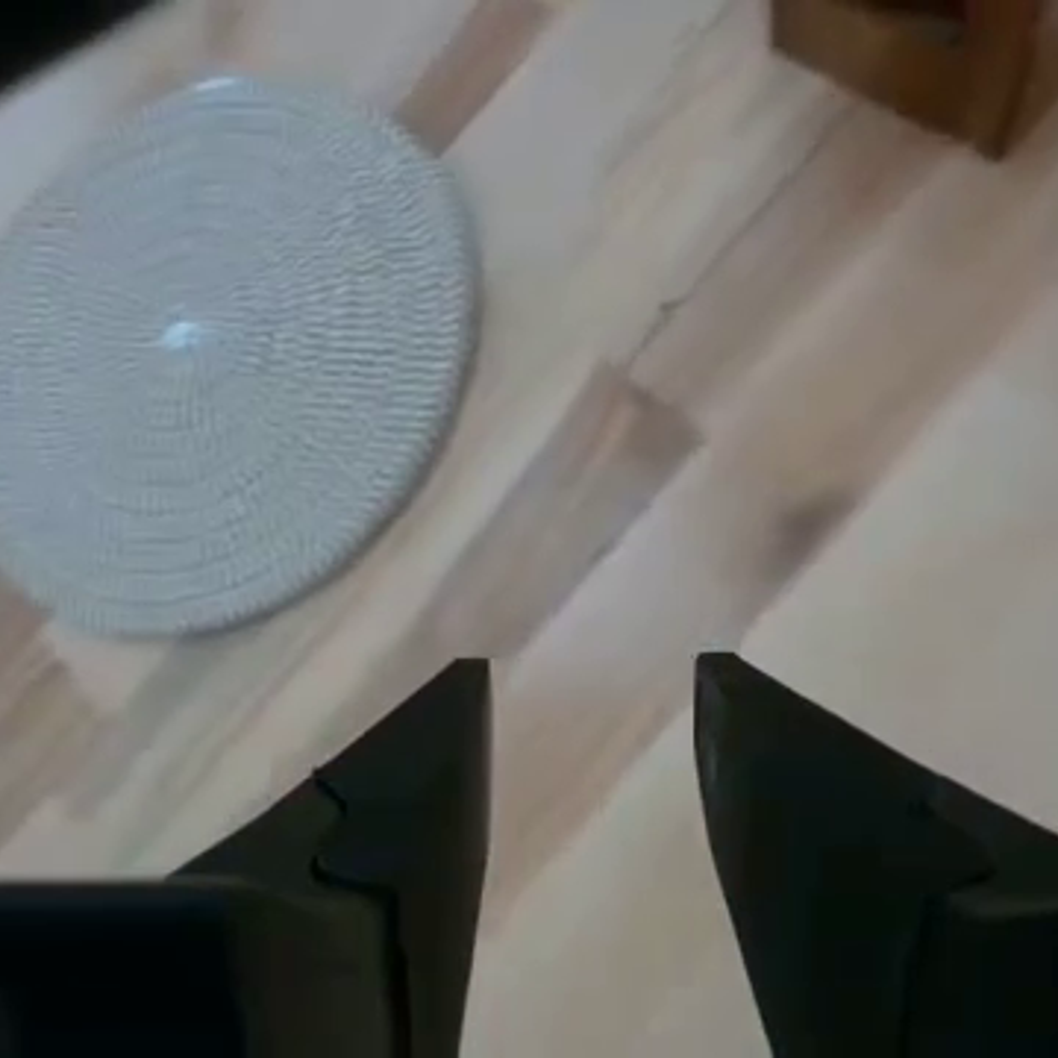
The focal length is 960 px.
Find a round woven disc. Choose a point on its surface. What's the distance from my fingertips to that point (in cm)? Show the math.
Where the fingertips would meet: at (598, 704), depth ≈ 11.0 cm
Round woven disc: at (221, 304), depth ≈ 31.8 cm
Forward = object depth - fingertip depth = 31.8 - 11.0 = 20.8 cm
Right of the fingertips ≈ -10.6 cm
Down from the fingertips ≈ -9.7 cm
Total distance = √(forward² + right² + down²) = √(20.8² + (-10.6)² + (-9.7)²) = 25.3 cm
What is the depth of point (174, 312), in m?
0.322
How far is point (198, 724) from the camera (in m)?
0.295
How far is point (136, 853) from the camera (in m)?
0.292
